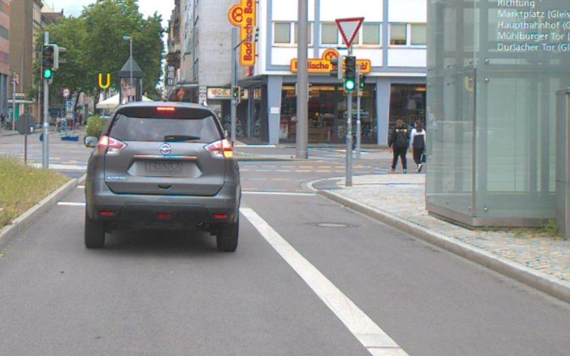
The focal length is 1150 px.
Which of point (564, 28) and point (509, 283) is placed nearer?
point (509, 283)

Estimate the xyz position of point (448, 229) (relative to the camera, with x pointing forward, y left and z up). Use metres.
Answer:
(16.48, -2.28, -0.68)

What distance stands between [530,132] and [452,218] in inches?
79.5

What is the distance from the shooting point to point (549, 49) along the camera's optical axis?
16180 millimetres

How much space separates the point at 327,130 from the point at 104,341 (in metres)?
65.9

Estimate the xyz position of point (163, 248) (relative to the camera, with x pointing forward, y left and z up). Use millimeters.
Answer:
(13932, 1472, -815)

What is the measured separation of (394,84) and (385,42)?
2387mm

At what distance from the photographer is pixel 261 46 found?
65.1 metres

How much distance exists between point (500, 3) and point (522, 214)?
9.16ft

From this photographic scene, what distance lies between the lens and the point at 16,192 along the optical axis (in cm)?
1914

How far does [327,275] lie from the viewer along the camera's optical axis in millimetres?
11915

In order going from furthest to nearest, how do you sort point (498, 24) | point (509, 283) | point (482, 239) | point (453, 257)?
1. point (498, 24)
2. point (482, 239)
3. point (453, 257)
4. point (509, 283)

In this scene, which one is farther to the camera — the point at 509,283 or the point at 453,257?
the point at 453,257

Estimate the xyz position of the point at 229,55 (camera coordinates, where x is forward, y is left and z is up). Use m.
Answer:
(79.00, 3.86, 8.07)

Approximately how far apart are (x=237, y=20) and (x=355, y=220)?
48886 mm

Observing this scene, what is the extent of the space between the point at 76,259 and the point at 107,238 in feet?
2.24

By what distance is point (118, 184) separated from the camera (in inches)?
488

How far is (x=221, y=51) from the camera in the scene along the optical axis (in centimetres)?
7888

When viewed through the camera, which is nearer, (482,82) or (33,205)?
(482,82)

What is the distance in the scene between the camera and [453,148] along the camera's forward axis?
17.4 m

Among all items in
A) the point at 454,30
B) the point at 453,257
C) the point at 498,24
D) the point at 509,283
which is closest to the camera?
the point at 509,283

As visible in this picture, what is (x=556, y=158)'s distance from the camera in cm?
1630

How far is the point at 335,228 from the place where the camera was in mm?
17516
